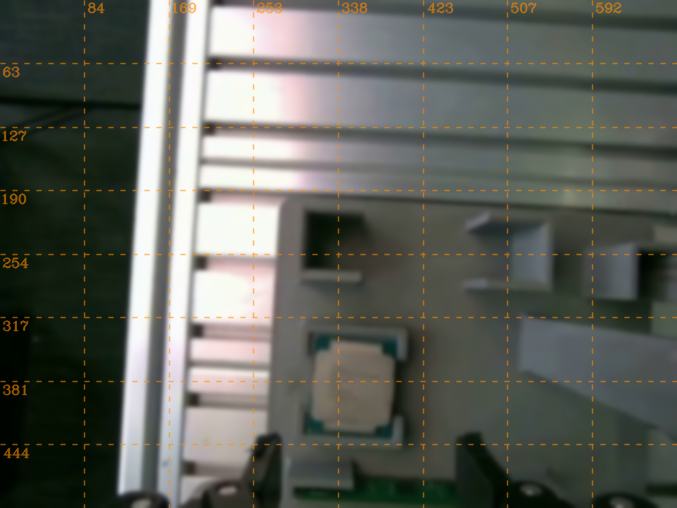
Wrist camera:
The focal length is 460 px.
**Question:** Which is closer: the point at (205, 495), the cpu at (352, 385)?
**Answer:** the point at (205, 495)

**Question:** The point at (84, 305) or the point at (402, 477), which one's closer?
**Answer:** the point at (402, 477)

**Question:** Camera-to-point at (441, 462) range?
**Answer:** 253 mm

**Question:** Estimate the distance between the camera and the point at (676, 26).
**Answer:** 276 mm

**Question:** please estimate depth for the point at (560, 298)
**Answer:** 260 mm

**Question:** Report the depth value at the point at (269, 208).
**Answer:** 269 mm

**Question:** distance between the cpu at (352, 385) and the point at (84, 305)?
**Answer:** 1059 mm

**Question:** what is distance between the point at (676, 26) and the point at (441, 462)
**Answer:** 296 mm

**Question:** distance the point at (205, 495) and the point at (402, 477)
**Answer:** 175 mm

